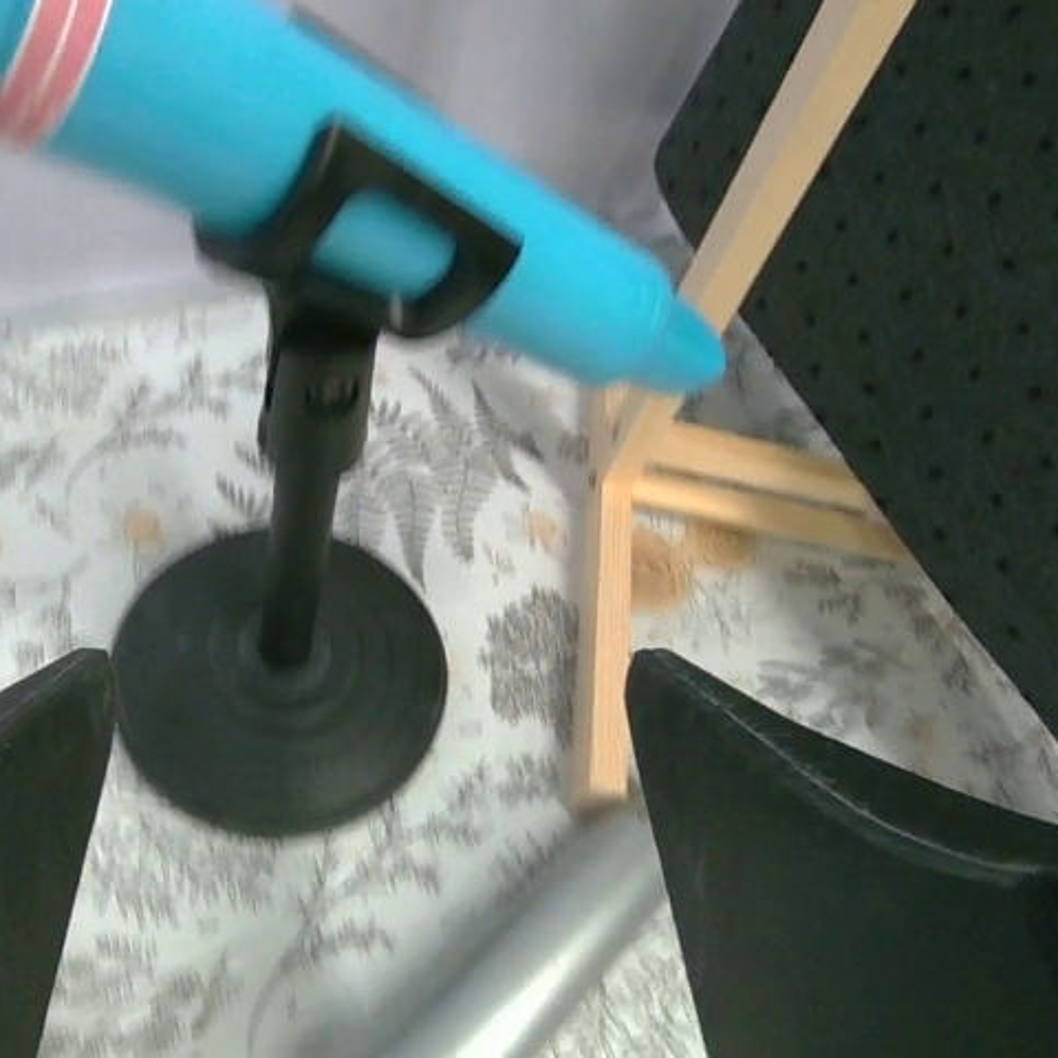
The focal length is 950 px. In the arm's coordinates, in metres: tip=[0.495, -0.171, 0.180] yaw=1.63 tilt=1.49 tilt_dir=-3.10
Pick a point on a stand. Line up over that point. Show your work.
Stand: pixel (278, 649)
Spot straight below the gripper: (294, 918)
Offset right in the image: about -0.012 m
Offset up in the image: about 0.072 m
Image right, in the arm's axes = (cos(yaw), sin(yaw)) = (cos(1.63), sin(1.63)) = (-0.059, 0.998)
Image up, in the arm's axes = (-sin(yaw), cos(yaw)) = (-0.998, -0.059)
Move = offset right * image right + offset up * image up = -0.012 * (-0.059, 0.998) + 0.072 * (-0.998, -0.059) = (-0.071, -0.016) m
New position = tip + move = (0.495, -0.171) + (-0.071, -0.016) = (0.424, -0.187) m
Distance to move = sqrt((-0.071)^2 + (-0.016)^2) = 0.073 m
Lined up already (within 0.02 m)? 0.073 >= 0.02, so no
